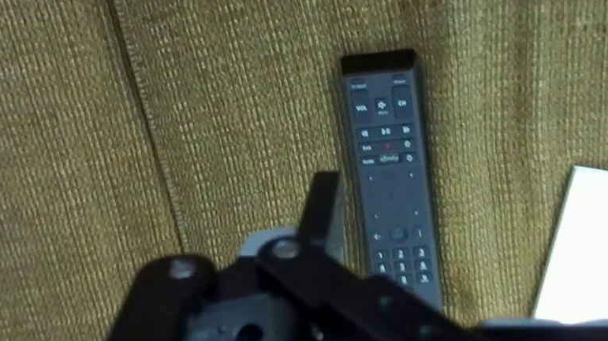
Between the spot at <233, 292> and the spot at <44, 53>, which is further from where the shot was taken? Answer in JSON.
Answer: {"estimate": "spot at <44, 53>"}
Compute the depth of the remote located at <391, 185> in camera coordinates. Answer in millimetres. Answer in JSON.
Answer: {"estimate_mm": 361}
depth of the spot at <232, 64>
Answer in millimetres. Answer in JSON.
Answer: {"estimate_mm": 363}
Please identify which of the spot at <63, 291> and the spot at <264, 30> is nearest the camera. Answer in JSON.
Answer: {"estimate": "spot at <264, 30>"}
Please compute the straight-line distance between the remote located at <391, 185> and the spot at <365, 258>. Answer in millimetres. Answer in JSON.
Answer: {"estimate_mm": 60}
